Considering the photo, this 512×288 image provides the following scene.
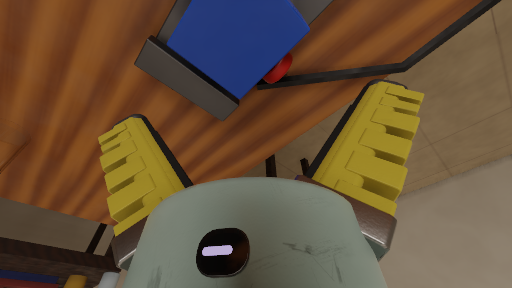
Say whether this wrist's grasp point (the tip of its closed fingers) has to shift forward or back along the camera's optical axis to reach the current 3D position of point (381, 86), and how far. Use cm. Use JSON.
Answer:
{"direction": "back", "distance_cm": 2.5}

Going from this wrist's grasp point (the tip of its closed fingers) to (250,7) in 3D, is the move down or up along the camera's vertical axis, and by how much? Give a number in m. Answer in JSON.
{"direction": "up", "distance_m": 0.100}

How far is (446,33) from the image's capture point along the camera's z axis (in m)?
0.245

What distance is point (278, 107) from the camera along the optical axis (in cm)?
32.4

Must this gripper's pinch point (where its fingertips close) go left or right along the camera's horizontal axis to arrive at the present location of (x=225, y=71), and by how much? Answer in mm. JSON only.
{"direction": "left", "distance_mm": 30}

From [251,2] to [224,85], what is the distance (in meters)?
0.081

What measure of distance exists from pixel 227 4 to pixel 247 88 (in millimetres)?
79

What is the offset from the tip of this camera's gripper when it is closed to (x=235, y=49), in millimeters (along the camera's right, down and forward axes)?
(-18, -76, 77)

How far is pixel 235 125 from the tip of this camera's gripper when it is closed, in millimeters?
235

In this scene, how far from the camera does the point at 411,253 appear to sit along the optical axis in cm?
176.0

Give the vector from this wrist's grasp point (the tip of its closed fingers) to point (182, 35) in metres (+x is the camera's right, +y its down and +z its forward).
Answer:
(-0.065, -0.084, 0.068)

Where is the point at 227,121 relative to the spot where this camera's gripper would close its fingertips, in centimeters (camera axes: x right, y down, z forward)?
(-4.6, -2.4, 22.5)

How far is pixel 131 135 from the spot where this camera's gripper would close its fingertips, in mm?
62

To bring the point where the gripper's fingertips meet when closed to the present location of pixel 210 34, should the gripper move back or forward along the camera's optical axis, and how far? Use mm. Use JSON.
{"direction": "forward", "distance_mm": 67}

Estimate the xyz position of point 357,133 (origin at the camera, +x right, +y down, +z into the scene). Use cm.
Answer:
(3.7, -0.4, 7.5)

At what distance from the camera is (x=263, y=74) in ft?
0.699

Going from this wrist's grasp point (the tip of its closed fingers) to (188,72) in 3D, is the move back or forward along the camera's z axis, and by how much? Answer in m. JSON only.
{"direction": "forward", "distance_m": 0.132}

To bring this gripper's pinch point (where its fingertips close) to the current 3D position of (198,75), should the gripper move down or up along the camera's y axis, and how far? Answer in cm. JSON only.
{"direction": "up", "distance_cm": 7.1}

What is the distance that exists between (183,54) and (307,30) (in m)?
0.118

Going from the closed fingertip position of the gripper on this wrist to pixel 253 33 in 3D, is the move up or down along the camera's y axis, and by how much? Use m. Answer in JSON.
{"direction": "up", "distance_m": 0.086}
